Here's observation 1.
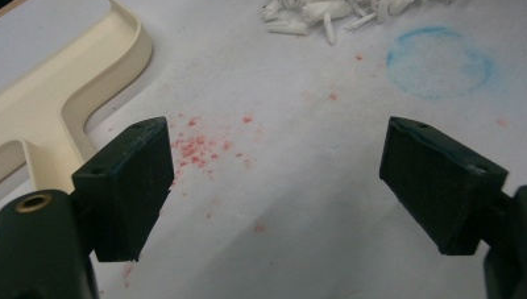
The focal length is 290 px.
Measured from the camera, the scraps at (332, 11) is 17.7 centimeters away.
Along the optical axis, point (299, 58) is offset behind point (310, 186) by 4.1 centimeters.
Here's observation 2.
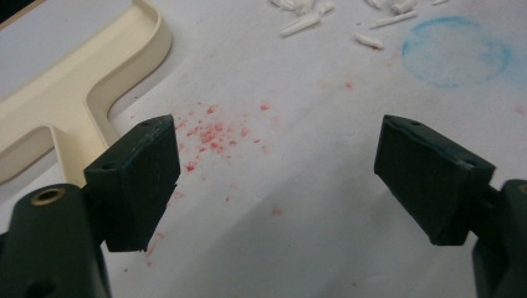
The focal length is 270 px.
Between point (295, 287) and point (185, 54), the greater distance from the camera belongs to point (185, 54).
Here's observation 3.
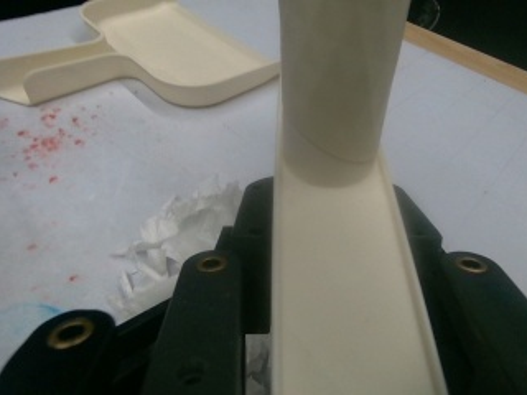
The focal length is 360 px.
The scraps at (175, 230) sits 18.6 centimeters from the camera.
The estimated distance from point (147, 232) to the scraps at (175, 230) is 1.4 centimeters.
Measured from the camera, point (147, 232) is 18.7 centimeters away.
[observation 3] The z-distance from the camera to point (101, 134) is 23.6 centimeters.
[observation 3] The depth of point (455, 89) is 29.7 centimeters.
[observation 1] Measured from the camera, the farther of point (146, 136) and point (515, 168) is point (515, 168).
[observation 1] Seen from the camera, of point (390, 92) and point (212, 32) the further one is point (212, 32).
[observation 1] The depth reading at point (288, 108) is 14.9 centimeters.
